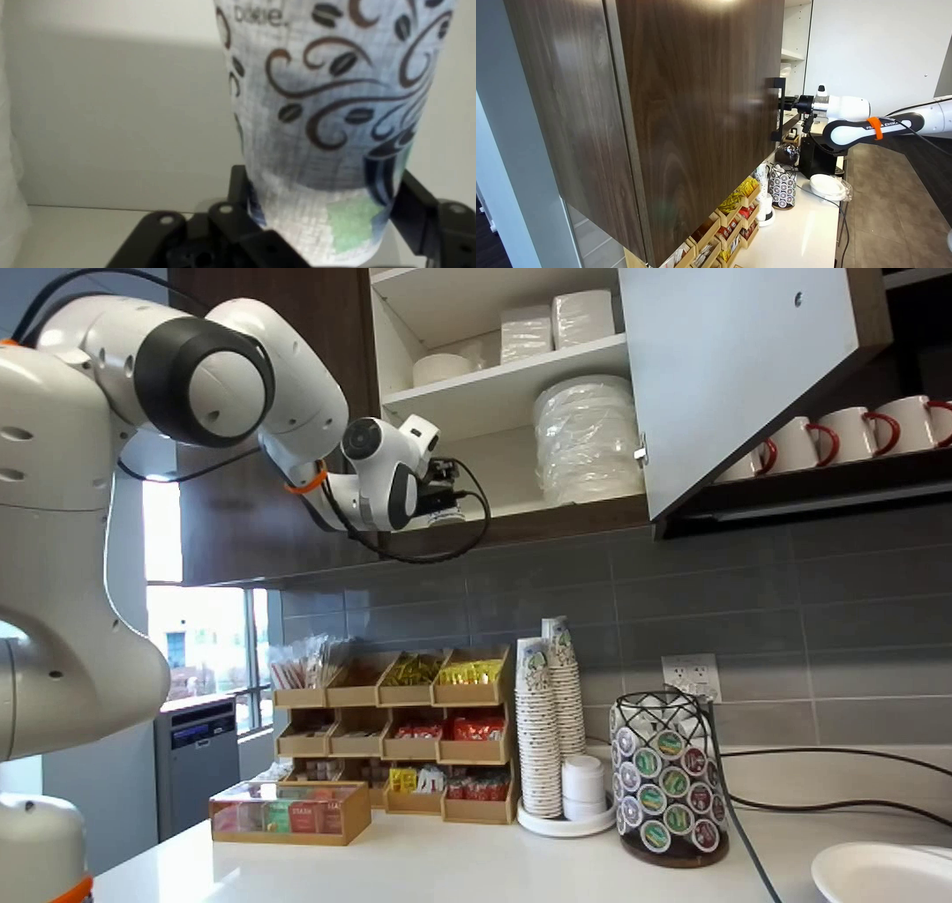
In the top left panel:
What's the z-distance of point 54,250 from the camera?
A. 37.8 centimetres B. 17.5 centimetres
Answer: A. 37.8 centimetres
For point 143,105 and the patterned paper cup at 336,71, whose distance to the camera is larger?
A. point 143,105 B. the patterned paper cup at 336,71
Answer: A. point 143,105
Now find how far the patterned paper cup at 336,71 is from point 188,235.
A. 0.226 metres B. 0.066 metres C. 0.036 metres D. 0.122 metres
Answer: B. 0.066 metres
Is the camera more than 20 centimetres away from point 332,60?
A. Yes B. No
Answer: B. No
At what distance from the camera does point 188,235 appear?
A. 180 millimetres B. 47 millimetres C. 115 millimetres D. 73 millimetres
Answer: C. 115 millimetres
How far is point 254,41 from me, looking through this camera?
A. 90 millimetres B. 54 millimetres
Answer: A. 90 millimetres
